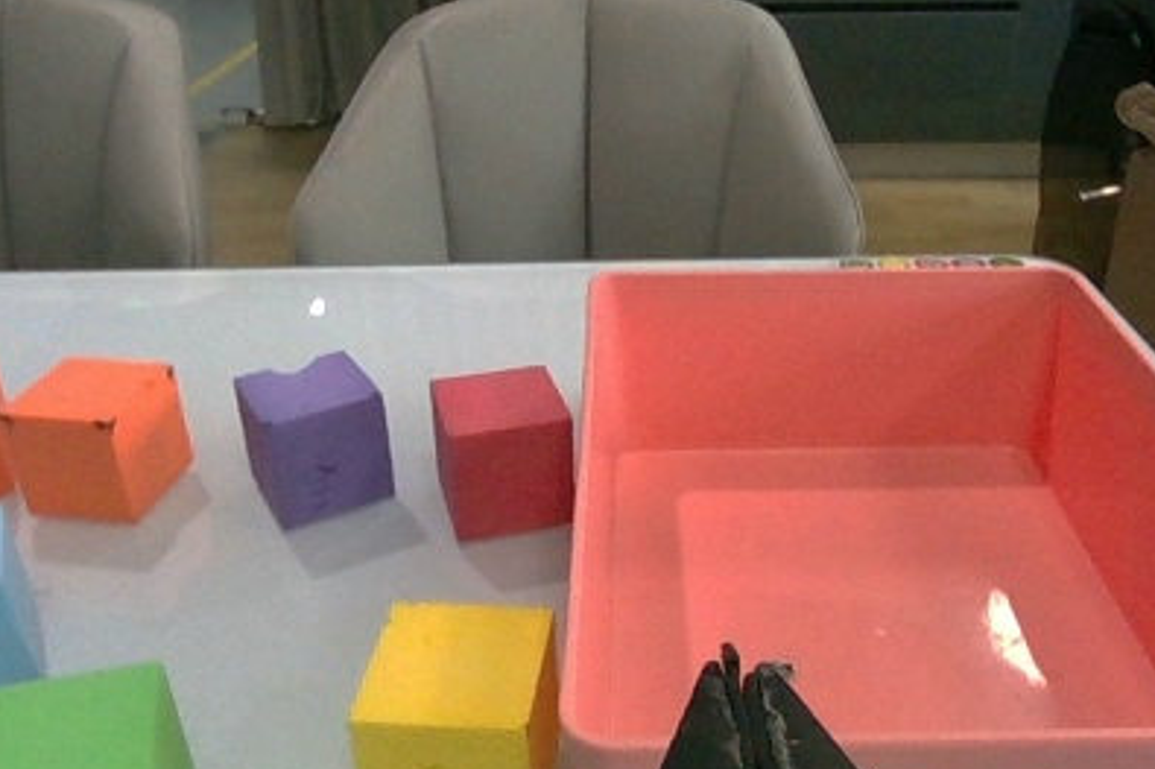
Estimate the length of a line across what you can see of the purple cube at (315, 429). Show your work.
True span ≈ 7.3 cm
Edge pixels: (301, 370), (336, 512)
Apparent span = sqrt((336 - 301)^2 + (512 - 370)^2) = 146 px
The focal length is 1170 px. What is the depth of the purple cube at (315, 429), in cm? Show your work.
Depth = focal length * true span / apparent span = 1170 * 7.3 / 146 = 58.5 cm
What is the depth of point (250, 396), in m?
0.57
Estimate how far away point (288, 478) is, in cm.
56.3
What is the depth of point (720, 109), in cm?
102.5
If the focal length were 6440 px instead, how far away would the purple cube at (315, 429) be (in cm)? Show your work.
Depth = focal length * true span / apparent span = 6440 * 7.3 / 146 = 322.0 cm
